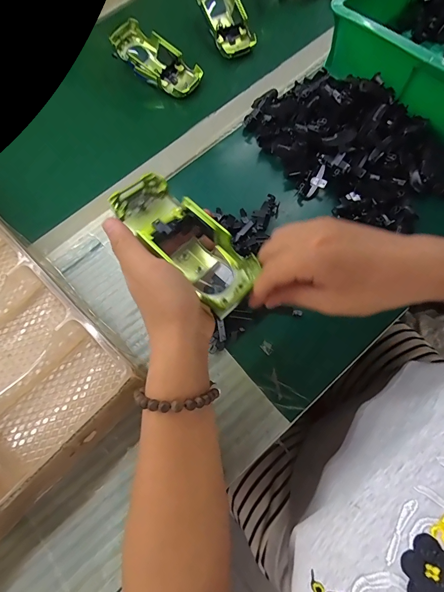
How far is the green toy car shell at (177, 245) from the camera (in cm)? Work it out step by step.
Endpoints: (133, 183), (246, 296)
Real size ~ 13.3 cm
Apparent size = sqrt((246 - 133)**2 + (296 - 183)**2) = 160 px
Focal length ~ 330 px
Depth = focal length * real size / apparent size = 330 * 13.3 / 160 = 27.4 cm
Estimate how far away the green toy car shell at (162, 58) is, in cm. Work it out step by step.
Endpoints: (115, 29), (194, 90)
Real size ~ 14.1 cm
Apparent size = sqrt((194 - 115)**2 + (90 - 29)**2) = 100 px
Depth = focal length * real size / apparent size = 330 * 14.1 / 100 = 46.5 cm
